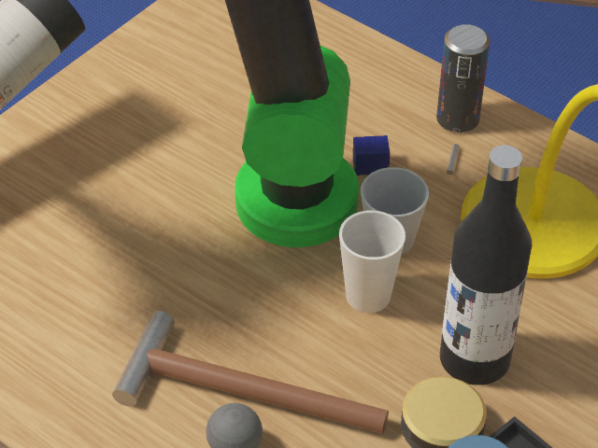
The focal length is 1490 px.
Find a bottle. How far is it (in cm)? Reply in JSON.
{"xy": [487, 278], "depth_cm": 143.4}
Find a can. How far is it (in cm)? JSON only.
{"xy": [462, 77], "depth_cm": 174.6}
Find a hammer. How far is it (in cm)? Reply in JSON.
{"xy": [233, 382], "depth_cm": 153.2}
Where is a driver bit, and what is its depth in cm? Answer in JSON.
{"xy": [453, 159], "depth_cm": 177.6}
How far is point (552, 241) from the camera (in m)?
1.674
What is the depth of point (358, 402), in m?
1.516
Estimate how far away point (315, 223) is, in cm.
166.7
